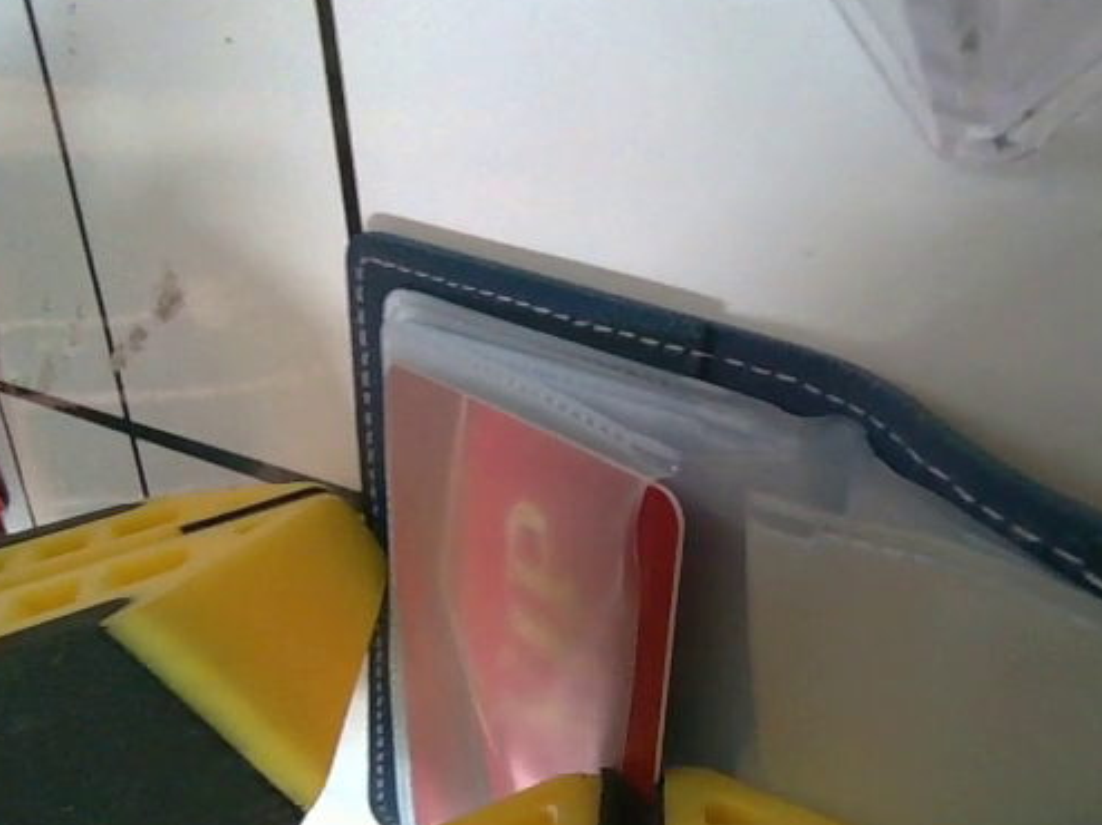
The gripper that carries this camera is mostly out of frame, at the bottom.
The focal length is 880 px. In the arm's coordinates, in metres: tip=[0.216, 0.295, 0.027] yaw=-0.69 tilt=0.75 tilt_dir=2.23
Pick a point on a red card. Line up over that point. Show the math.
Red card: at (654, 596)
Going straight down, the gripper lands at: (630, 818)
Offset right in the image ≈ 0.004 m
Offset up in the image ≈ 0.027 m
Image right, in the arm's axes = (cos(yaw), sin(yaw)) = (cos(-0.69), sin(-0.69)) = (0.771, -0.637)
Image up, in the arm's axes = (-sin(yaw), cos(yaw)) = (0.637, 0.771)
Move = offset right · image right + offset up · image up = 0.004 · (0.771, -0.637) + 0.027 · (0.637, 0.771) = (0.020, 0.018) m
New position = tip + move = (0.216, 0.295) + (0.020, 0.018) = (0.236, 0.313) m
Length of the move = √(0.020² + 0.018²) = 0.027 m
Lined up before moving (within 0.02 m)? 0.027 ≥ 0.02, so no
